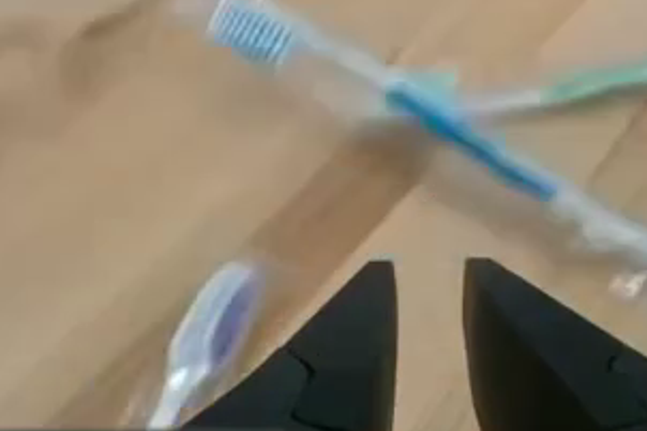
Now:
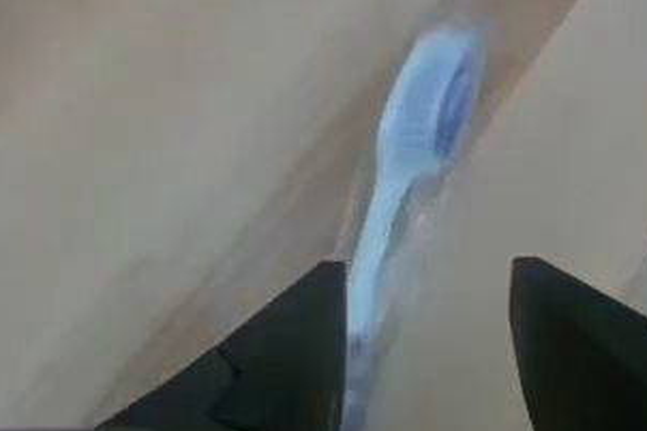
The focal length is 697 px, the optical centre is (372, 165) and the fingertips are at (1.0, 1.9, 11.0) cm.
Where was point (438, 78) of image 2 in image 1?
[220, 304]
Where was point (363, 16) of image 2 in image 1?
[173, 255]
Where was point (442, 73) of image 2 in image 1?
[222, 297]
